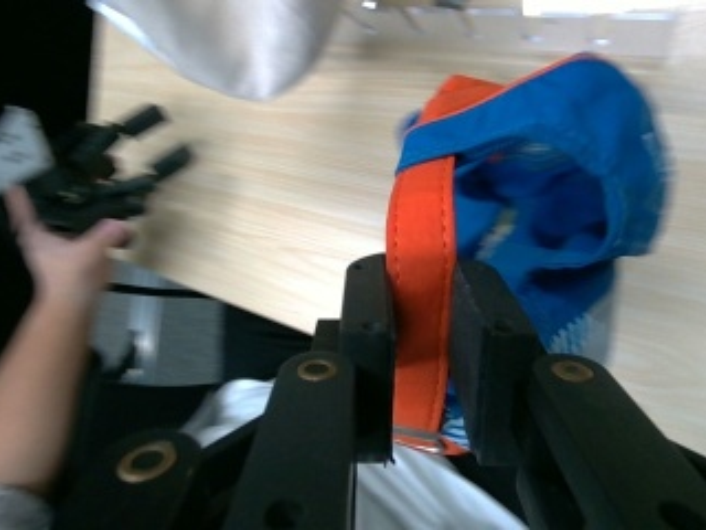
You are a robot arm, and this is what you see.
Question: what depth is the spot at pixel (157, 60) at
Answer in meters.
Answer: About 0.501 meters

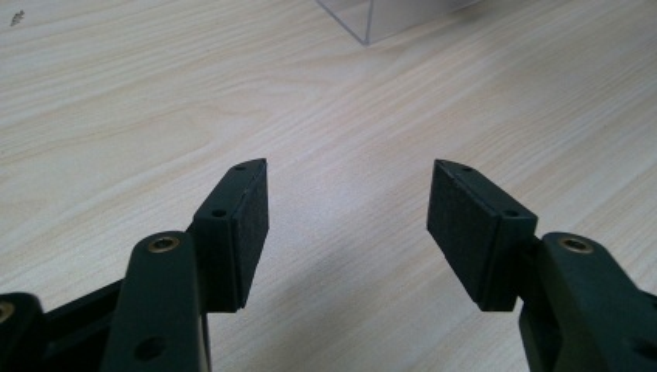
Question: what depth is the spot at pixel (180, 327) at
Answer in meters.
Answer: About 0.053 meters

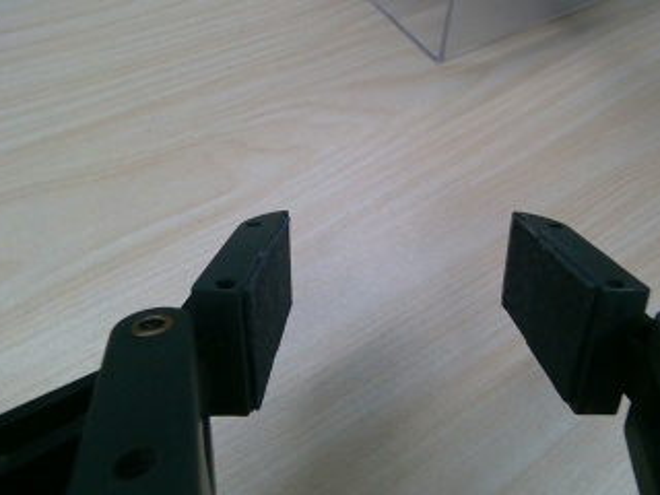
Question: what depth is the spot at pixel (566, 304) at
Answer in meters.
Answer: About 0.079 meters

